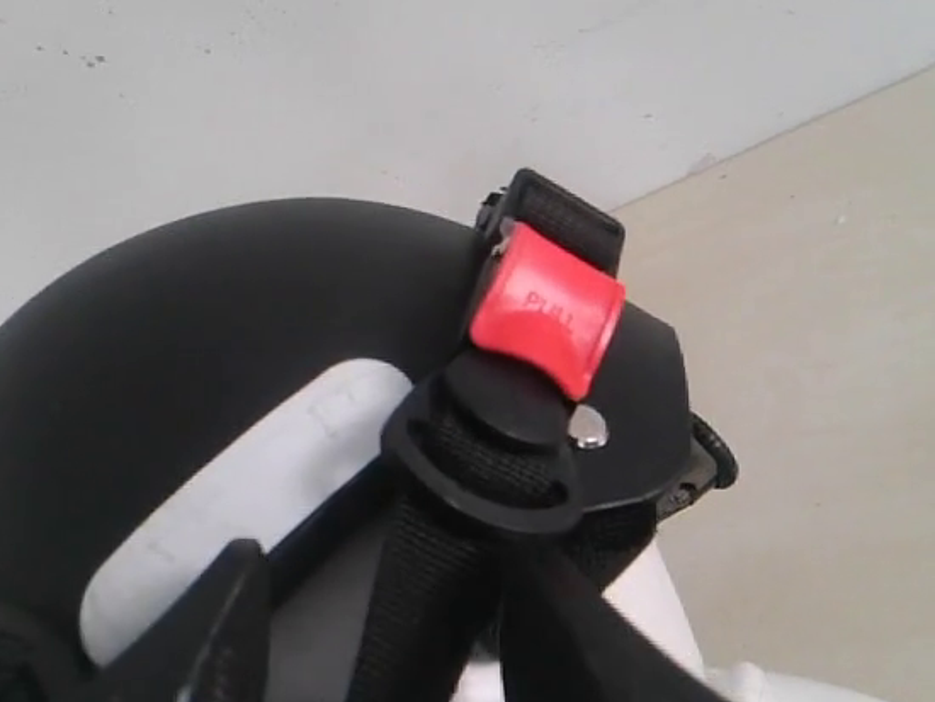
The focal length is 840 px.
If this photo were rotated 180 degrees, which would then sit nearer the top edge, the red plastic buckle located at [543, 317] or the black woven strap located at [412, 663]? The black woven strap
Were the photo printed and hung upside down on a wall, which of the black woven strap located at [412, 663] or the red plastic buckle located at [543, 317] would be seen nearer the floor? The red plastic buckle
